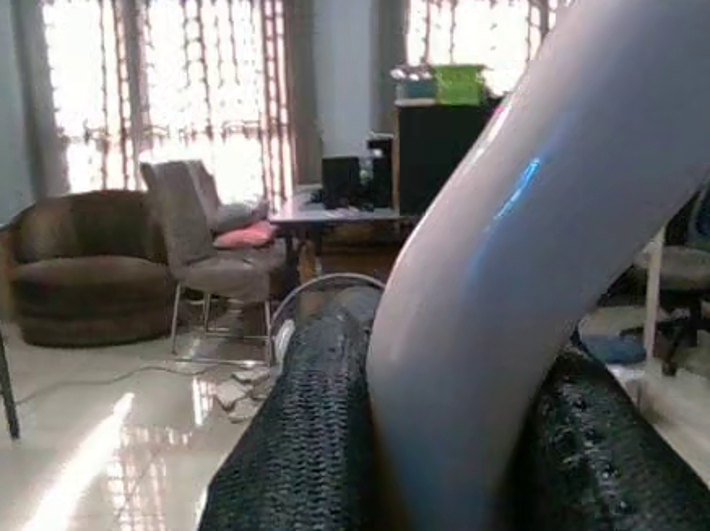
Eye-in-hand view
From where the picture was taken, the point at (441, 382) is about 2.8 in away.
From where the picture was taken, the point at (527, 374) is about 2.8 in away.
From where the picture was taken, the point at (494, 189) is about 2.9 in away.
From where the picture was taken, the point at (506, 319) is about 2.8 in away.
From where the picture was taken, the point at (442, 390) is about 2.8 in away.
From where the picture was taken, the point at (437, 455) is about 2.9 in away.
